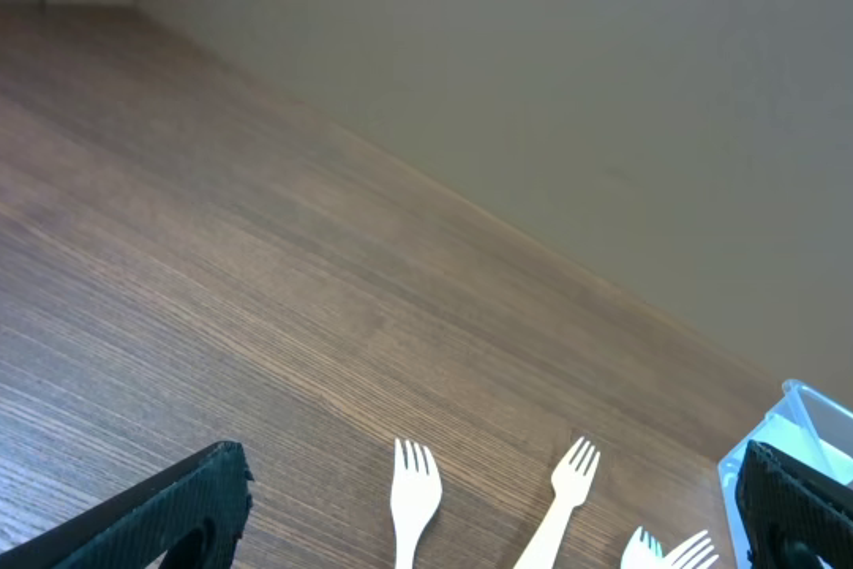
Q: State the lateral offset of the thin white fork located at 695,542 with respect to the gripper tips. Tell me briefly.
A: Probably 134 mm to the right.
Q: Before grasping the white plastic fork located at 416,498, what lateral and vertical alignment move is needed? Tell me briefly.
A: Shift it 41 mm to the left and 146 mm down.
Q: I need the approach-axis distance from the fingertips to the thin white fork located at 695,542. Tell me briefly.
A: Around 158 mm to go.
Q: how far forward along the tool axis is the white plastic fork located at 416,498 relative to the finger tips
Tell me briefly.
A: Close to 120 mm.
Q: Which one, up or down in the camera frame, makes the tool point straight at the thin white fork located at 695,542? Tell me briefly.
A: Move the hand down.
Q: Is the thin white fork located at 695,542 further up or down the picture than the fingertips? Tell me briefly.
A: In the picture, the thin white fork located at 695,542 appears further down.
